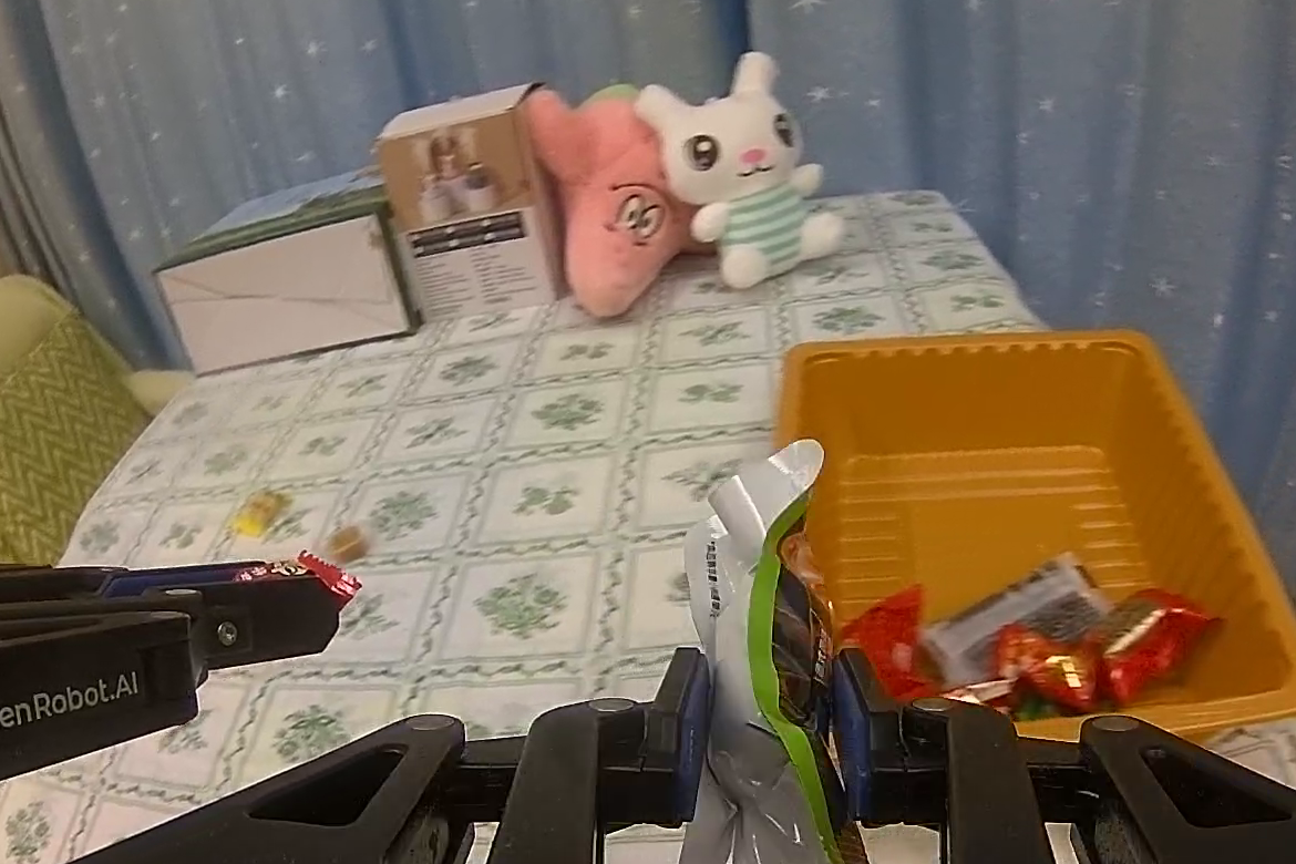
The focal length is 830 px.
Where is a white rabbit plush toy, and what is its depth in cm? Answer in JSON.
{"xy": [730, 151], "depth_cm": 64.3}
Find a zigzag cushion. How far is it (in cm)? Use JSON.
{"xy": [53, 407], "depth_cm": 101.4}
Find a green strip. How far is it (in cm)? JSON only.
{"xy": [799, 737], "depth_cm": 11.6}
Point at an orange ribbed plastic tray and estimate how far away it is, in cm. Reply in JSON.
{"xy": [977, 456], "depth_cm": 49.0}
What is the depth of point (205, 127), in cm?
100.2
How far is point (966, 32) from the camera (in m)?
0.80
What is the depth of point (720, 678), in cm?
12.7
